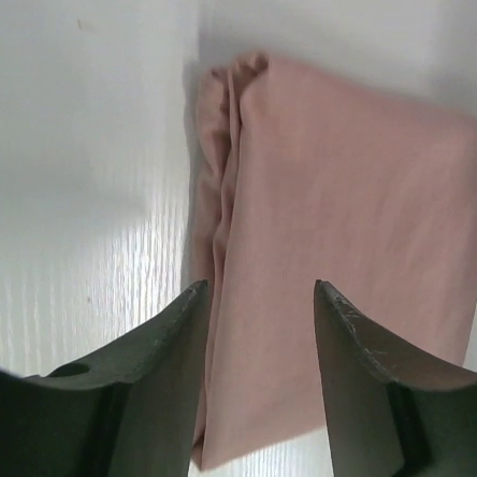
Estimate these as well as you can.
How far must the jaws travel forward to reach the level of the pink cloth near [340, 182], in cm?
9.2 cm
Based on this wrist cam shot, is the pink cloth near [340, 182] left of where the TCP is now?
No
